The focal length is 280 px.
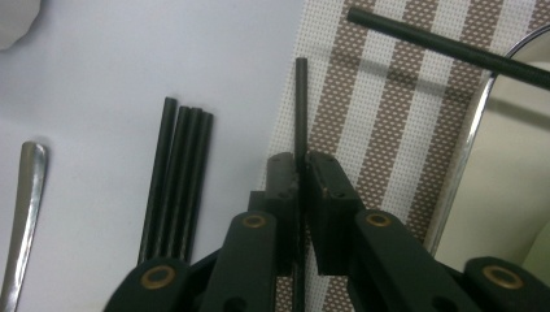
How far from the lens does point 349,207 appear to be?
2.76 inches

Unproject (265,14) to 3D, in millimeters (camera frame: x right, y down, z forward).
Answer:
(-4, -54, 107)

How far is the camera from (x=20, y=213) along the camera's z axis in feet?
0.383

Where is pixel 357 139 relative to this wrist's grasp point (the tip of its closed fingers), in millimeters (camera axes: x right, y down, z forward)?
(23, -13, -4)

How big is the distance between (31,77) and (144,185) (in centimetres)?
6.4

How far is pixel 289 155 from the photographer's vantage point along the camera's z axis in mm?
100

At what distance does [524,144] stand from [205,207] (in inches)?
4.86

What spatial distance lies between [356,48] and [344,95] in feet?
0.059

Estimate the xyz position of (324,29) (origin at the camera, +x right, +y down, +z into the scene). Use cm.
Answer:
(1.9, -4.8, 10.6)

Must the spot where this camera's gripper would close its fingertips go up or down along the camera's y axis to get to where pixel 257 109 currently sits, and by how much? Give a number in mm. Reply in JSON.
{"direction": "up", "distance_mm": 25}

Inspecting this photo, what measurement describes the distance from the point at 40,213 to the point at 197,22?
0.102 metres

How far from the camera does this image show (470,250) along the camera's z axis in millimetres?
107

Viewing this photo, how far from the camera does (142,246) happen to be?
11.3 cm

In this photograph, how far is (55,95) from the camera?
4.48 inches

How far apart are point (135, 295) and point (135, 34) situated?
9.9 cm

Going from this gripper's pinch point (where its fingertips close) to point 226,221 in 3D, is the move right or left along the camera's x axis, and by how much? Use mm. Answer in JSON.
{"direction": "left", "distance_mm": 28}

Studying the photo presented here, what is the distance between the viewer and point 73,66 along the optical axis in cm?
11.3

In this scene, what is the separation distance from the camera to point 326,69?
107 millimetres

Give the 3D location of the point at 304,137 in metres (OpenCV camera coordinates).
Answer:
(0.011, -0.007, 0.108)

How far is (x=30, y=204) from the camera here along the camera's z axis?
4.57 inches

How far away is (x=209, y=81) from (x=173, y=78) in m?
0.015

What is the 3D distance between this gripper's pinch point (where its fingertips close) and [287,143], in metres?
0.013
